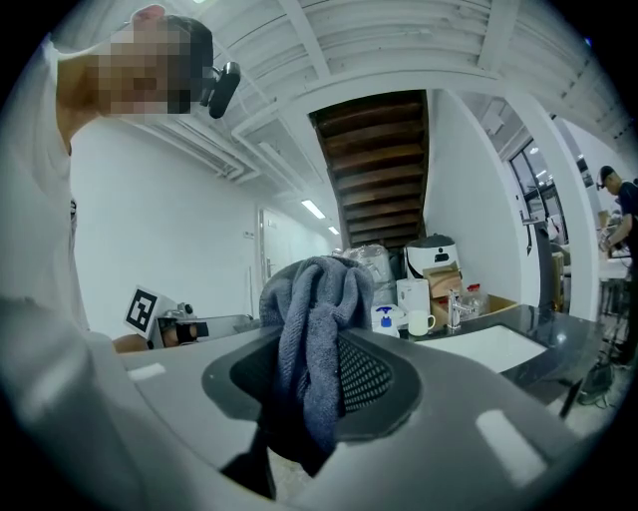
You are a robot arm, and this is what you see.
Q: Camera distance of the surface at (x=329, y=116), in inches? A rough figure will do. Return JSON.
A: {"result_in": 51}
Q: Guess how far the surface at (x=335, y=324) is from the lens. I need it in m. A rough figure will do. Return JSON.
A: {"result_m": 0.09}
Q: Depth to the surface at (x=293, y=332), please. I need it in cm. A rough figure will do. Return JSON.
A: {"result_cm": 9}
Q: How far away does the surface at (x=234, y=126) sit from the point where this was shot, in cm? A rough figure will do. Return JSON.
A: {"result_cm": 133}
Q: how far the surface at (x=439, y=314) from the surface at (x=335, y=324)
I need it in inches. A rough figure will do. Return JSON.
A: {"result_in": 52}
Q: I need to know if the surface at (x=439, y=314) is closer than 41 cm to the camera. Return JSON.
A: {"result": false}
